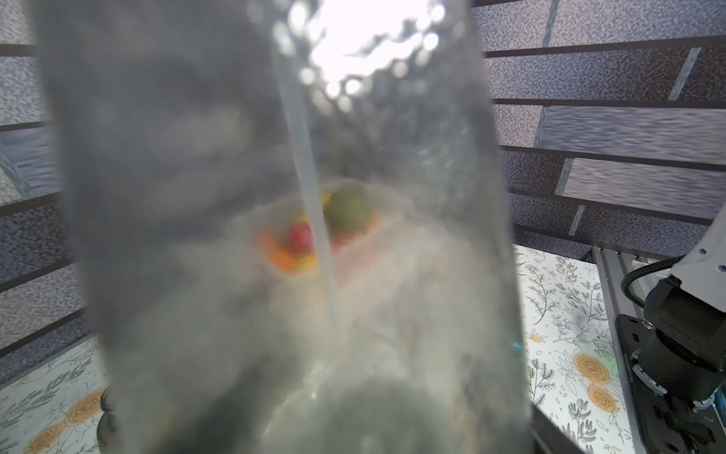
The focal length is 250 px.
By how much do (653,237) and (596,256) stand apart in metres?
0.10

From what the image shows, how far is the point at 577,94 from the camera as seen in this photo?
0.49 metres

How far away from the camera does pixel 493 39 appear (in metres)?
0.53

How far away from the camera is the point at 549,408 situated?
1.005 ft

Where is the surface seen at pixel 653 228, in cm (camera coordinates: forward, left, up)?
(51.1, -57.6, -0.5)

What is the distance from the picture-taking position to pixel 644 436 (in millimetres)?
280

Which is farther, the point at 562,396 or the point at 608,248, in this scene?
the point at 608,248

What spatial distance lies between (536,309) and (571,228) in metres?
0.27

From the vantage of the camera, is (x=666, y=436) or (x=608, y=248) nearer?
(x=666, y=436)

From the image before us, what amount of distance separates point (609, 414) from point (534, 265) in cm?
26.9

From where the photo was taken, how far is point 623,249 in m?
0.55

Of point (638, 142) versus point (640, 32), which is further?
point (638, 142)

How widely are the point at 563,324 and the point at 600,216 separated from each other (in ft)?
0.95

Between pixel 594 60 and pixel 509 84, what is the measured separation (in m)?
0.14

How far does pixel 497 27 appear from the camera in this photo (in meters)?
0.51

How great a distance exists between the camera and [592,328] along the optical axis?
400mm

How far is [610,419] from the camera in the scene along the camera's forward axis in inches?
11.64

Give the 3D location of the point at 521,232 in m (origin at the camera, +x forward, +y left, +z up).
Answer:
(0.648, -0.391, -0.017)

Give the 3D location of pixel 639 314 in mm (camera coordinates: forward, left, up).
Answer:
(419, -449, -137)

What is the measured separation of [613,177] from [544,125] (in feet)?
0.54

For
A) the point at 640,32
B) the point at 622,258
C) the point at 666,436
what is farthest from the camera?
the point at 622,258

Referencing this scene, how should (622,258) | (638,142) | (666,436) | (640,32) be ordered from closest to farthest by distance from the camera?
1. (666,436)
2. (640,32)
3. (638,142)
4. (622,258)

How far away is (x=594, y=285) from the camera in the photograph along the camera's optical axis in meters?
0.47
